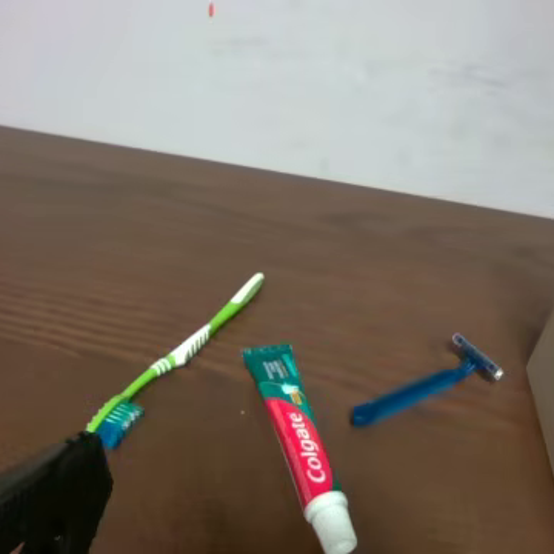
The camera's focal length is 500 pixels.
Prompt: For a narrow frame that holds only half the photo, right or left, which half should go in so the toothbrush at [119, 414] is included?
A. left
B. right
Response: A

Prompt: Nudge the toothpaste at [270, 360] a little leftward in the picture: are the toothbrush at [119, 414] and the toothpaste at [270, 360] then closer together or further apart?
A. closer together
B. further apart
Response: A

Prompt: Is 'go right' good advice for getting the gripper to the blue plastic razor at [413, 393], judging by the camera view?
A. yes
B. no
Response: A

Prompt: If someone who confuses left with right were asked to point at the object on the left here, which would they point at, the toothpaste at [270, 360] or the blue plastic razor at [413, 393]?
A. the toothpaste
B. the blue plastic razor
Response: B

